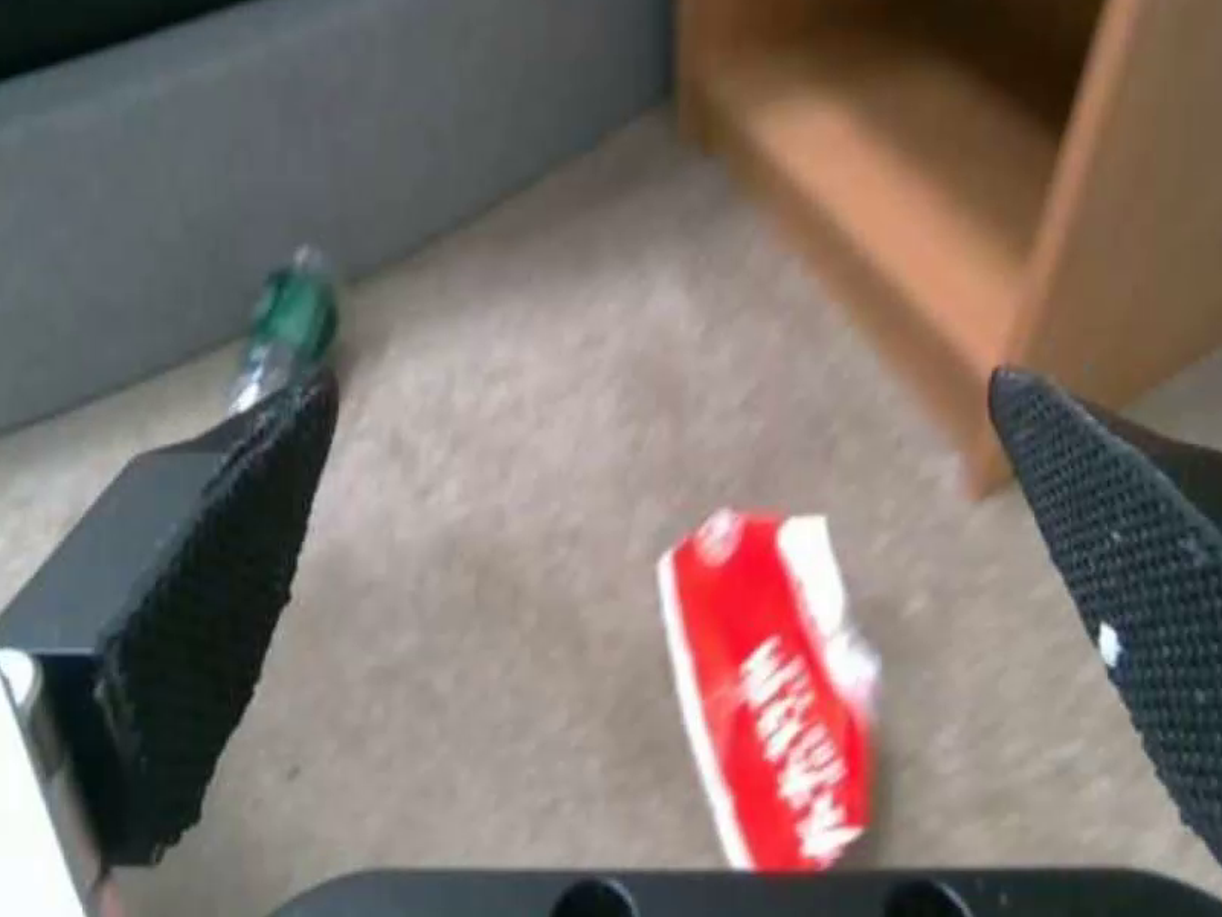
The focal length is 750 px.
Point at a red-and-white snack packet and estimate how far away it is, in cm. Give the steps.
Position in the image: (775, 690)
Edge pixels: (683, 713), (878, 664)
Size in the image = √((878 - 683)² + (713 - 664)²) = 201 px
Actual size ≈ 10.6 cm
Depth = focal length × actual size / size in the image = 750 × 10.6 / 201 = 39.6 cm
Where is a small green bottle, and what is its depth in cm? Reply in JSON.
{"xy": [286, 325], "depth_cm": 54.1}
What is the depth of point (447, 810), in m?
0.396
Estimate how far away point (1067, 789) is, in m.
0.374
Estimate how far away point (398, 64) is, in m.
0.556
